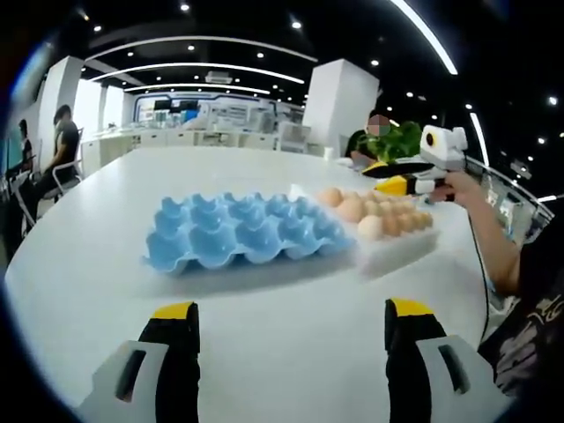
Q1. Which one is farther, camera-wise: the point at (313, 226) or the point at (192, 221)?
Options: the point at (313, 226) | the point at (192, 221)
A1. the point at (313, 226)

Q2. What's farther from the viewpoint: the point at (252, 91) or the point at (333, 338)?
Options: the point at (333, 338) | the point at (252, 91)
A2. the point at (252, 91)

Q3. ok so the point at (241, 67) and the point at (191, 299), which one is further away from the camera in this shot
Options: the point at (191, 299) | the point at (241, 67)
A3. the point at (241, 67)

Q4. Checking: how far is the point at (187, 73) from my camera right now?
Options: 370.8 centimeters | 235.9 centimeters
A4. 370.8 centimeters

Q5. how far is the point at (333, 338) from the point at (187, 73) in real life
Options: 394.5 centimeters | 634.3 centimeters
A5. 634.3 centimeters

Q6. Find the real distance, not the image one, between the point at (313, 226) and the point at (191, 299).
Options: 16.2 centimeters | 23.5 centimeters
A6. 16.2 centimeters

